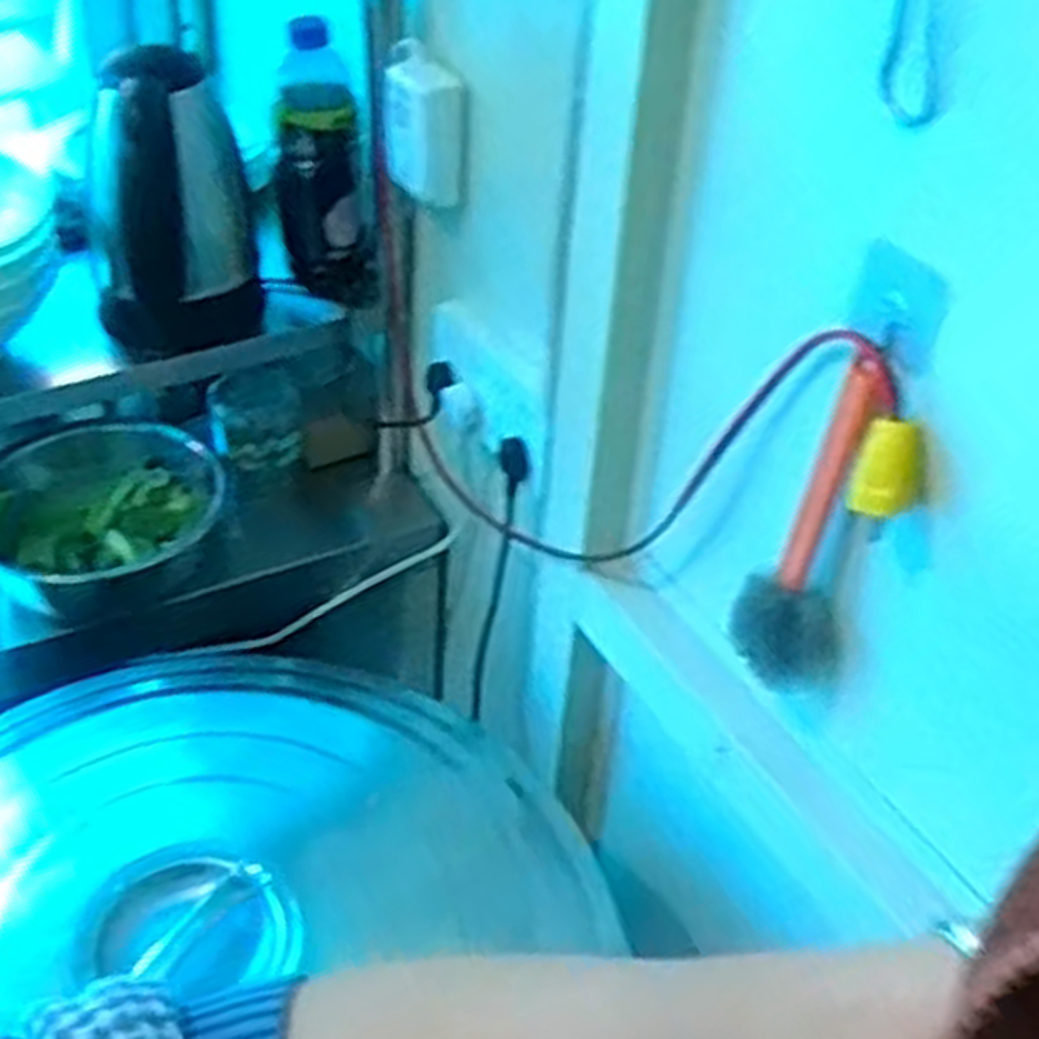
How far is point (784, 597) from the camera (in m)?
0.666
